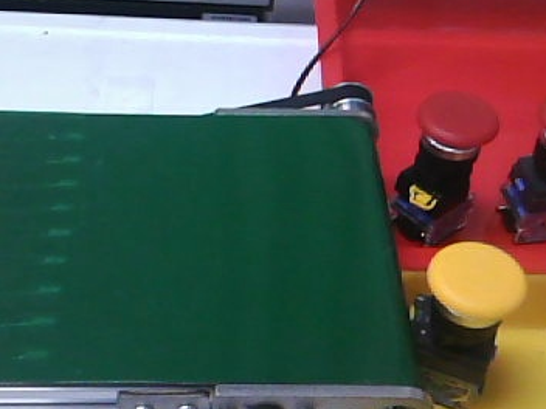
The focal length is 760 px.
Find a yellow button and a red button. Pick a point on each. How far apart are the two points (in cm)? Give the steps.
Yellow button: at (475, 278), depth: about 29.7 cm
Red button: at (455, 118), depth: about 35.6 cm
Offset across the image: about 7.3 cm
Depth offset = 35.6 - 29.7 = 5.9 cm
Total distance = sqrt(offset across the image^2 + depth offset^2) = sqrt(7.3^2 + 5.9^2) = 9.4 cm
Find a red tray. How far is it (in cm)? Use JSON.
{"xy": [514, 41], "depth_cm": 52.7}
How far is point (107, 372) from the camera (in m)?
0.274
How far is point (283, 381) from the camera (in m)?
0.273
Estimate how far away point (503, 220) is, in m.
0.417
